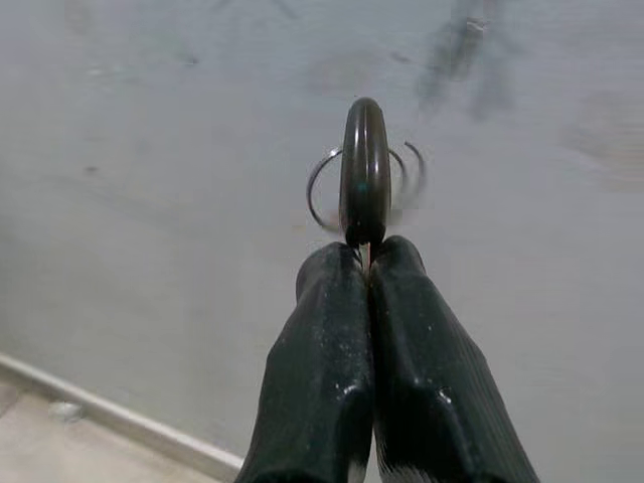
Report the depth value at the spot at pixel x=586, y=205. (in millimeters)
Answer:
387
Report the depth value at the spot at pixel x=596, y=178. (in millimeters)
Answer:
375
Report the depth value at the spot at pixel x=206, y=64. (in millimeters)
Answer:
462
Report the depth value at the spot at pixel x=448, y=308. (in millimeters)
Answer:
72
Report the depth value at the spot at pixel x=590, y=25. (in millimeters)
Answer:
329
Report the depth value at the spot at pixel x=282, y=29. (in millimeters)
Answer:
418
